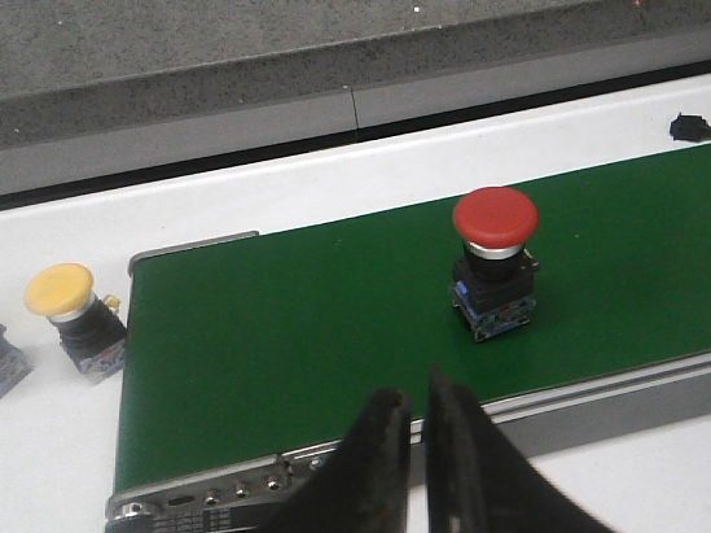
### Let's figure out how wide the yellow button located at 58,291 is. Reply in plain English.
Something like 3.6cm.

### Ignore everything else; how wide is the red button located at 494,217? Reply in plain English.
My estimate is 3.7cm.

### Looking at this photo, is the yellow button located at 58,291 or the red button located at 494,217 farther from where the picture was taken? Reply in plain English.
The yellow button, by depth.

